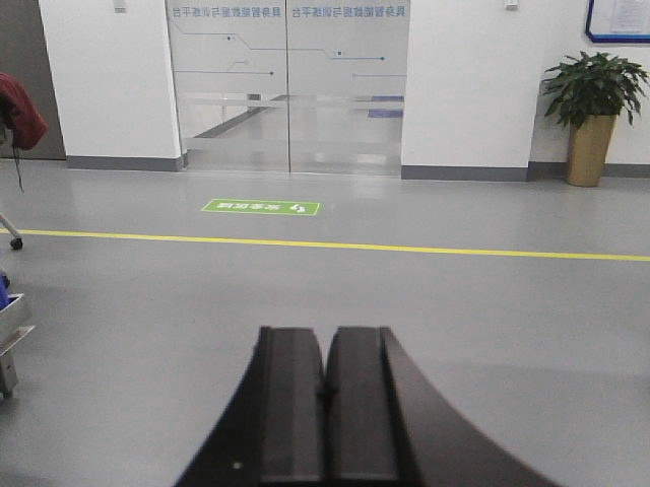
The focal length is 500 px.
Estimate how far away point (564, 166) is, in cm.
388.2
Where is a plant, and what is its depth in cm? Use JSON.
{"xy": [591, 85], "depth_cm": 341.4}
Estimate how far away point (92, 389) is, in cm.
154.9
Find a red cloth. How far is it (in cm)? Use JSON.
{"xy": [21, 110], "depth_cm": 218.6}
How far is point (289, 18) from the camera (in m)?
3.735
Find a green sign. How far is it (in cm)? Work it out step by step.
Pixel: (262, 206)
Edges: (204, 205), (320, 209)
Size in pixels = sqrt((320 - 204)^2 + (209 - 205)^2) = 116 px
Actual size ≈ 77.0 cm
Depth = focal length * actual size / size in pixels = 500 * 77.0 / 116 = 331.9 cm
